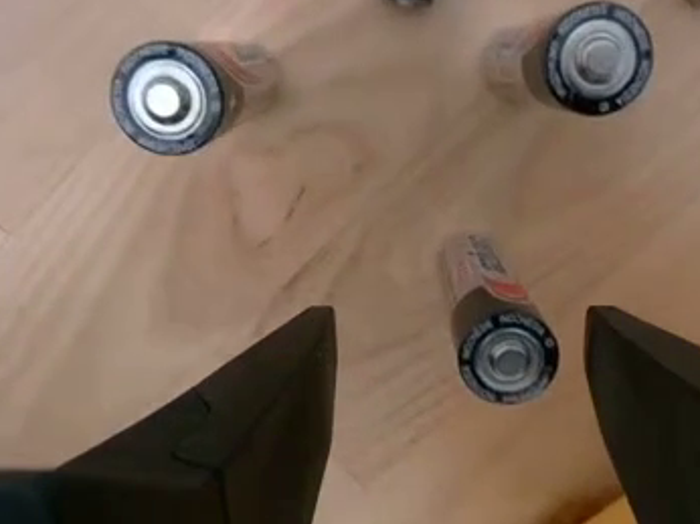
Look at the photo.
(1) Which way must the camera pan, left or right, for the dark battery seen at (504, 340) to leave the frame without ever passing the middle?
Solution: Left.
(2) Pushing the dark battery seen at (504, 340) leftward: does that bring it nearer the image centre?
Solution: Yes.
